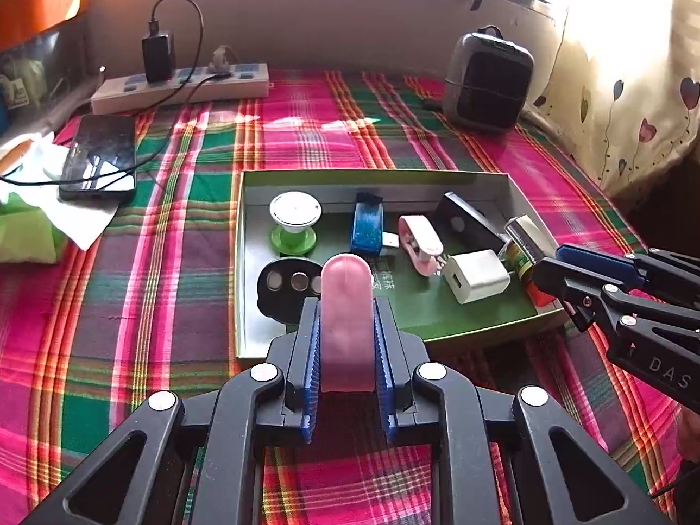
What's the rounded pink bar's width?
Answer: 1.7 cm
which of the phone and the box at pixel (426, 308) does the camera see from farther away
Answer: The phone
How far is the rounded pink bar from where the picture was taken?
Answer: 11.2 cm
